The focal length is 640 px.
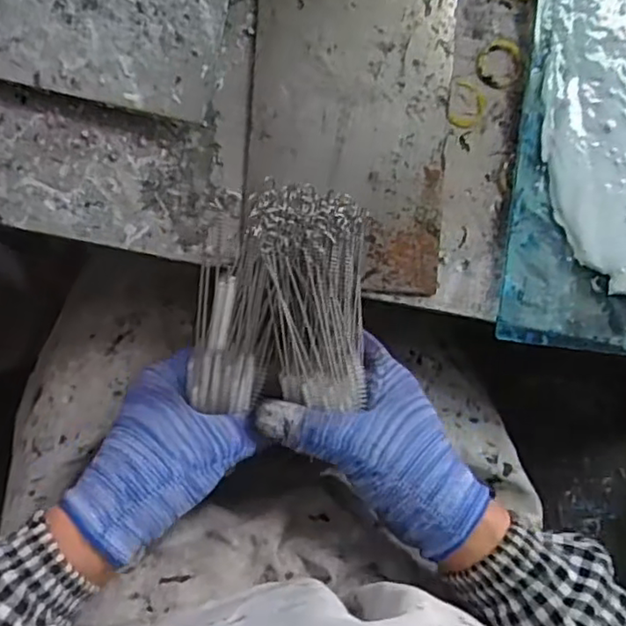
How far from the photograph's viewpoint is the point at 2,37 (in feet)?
1.17

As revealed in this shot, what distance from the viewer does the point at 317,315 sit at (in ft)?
1.17

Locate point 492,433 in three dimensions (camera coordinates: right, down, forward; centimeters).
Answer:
(13.6, 9.1, 48.1)

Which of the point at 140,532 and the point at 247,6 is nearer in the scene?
the point at 140,532

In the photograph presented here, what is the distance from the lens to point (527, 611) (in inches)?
12.94

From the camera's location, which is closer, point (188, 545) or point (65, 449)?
point (188, 545)

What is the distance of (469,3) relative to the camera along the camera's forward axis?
406 millimetres

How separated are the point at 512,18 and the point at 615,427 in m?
1.02

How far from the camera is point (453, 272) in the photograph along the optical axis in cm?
40.6

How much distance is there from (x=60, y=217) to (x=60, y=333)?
0.13 meters

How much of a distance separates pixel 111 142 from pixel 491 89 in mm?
240

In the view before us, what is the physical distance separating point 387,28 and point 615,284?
0.710 ft

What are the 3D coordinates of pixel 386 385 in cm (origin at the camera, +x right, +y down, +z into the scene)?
(4.3, 4.3, 37.4)

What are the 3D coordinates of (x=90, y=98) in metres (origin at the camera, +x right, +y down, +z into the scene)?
(-0.128, -0.123, 0.365)

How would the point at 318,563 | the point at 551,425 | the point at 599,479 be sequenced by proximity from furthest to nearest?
the point at 551,425 > the point at 599,479 > the point at 318,563

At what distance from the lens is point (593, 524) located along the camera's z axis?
1.19 m

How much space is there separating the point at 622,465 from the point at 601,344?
0.94m

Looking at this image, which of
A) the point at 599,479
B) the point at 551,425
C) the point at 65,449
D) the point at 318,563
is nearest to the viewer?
the point at 318,563

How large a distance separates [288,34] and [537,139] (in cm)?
16.8

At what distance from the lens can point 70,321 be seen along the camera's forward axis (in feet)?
1.57

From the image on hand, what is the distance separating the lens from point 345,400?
0.36 meters

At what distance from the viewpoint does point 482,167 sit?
40.7 cm
